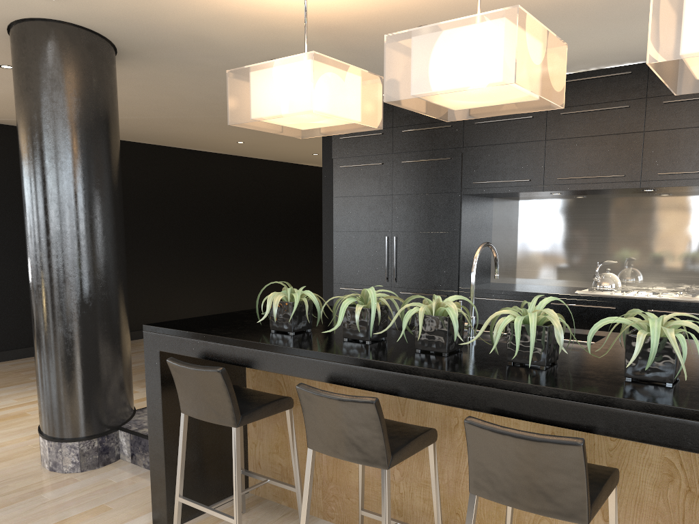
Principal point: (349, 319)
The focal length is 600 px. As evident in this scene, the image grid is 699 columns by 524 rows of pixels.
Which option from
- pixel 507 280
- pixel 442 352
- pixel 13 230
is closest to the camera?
pixel 442 352

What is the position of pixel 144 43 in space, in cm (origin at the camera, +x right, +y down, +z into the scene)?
(-133, -179, 390)

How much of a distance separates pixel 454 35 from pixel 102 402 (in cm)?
307

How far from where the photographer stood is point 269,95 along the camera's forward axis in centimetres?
274

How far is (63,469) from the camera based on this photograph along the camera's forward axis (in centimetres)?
384

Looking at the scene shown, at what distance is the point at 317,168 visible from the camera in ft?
37.3

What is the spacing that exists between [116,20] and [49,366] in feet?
6.93

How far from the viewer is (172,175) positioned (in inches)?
346

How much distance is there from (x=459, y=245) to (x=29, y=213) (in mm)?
3356

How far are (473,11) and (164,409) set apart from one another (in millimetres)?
2706

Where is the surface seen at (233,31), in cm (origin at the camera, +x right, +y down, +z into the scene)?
(-71, -176, 367)

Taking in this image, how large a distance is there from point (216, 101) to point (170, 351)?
11.6 ft

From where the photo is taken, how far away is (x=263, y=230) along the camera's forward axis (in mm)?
10377

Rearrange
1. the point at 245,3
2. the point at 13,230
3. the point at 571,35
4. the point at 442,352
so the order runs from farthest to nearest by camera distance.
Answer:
the point at 13,230 → the point at 571,35 → the point at 245,3 → the point at 442,352

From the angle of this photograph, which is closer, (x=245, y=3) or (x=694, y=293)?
(x=245, y=3)

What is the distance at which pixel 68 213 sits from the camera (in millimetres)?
3647

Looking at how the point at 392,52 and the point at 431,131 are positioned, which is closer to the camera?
the point at 392,52

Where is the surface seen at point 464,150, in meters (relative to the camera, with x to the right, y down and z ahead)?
(0.99, -1.46, 5.19)

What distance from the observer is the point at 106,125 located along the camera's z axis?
3.84 metres

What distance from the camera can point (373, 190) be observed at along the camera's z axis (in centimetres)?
579

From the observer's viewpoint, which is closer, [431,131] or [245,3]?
[245,3]

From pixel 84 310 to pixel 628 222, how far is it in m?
4.32

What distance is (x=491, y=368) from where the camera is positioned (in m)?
2.08
